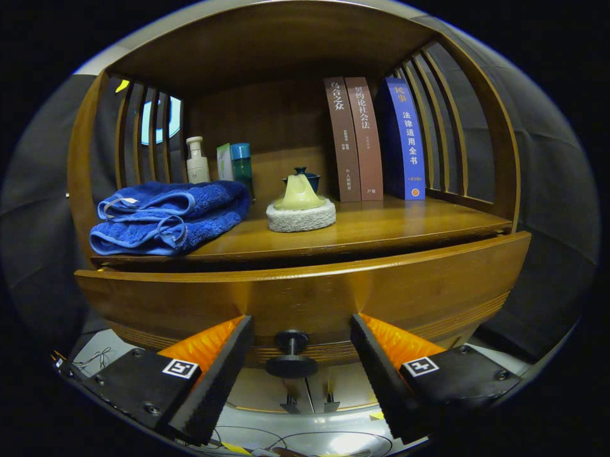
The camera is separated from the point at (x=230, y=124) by 434 mm.
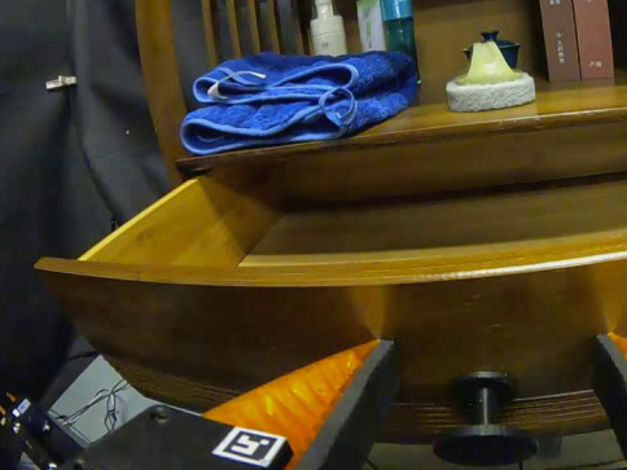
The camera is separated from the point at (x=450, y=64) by 543 mm.
